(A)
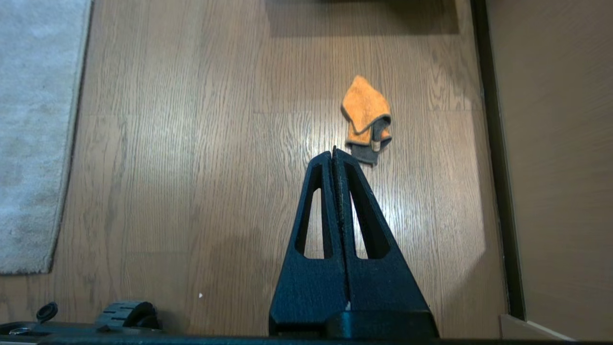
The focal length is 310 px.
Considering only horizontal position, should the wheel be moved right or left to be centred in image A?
Right.
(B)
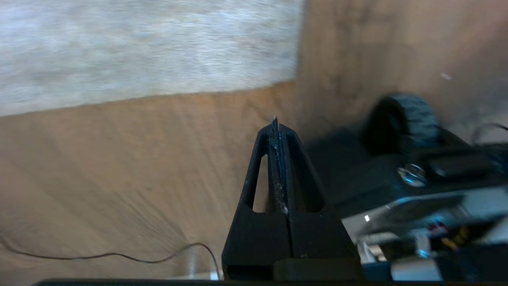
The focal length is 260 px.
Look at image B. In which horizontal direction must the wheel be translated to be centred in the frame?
Left.
